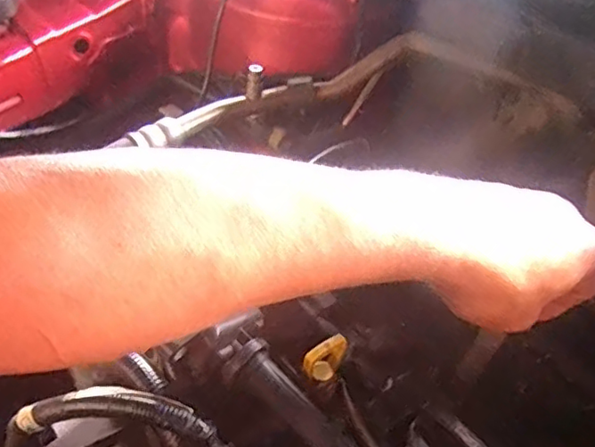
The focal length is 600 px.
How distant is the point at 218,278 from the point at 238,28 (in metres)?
0.461

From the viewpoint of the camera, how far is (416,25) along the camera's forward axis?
62.0cm

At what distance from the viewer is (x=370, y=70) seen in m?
0.584

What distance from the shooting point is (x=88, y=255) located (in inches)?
7.74

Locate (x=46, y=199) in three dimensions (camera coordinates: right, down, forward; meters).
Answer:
(-0.083, -0.008, 0.194)

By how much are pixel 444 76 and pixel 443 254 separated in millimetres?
436

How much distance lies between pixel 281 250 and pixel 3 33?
51.0cm

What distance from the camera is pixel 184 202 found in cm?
21.5

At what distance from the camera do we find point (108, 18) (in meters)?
0.631

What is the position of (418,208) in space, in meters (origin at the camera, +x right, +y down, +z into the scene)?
(0.055, -0.007, 0.276)

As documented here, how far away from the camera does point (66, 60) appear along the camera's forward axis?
24.00 inches

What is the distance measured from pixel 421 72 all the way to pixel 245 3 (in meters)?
0.198

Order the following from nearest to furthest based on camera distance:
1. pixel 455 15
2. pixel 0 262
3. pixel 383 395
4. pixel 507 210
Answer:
pixel 0 262
pixel 507 210
pixel 383 395
pixel 455 15

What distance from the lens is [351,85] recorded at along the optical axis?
581 mm

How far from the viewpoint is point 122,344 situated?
21.7 centimetres

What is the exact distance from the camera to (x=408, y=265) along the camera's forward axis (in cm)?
26.0

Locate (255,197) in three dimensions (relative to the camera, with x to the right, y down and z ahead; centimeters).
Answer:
(-1.6, -1.0, 23.0)

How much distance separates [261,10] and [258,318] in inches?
14.20

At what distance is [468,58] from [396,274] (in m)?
0.448

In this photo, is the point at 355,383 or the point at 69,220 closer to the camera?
the point at 69,220

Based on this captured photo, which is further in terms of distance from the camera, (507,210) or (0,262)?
(507,210)

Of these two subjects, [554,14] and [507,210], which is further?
[554,14]

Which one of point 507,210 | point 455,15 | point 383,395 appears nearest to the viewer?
point 507,210
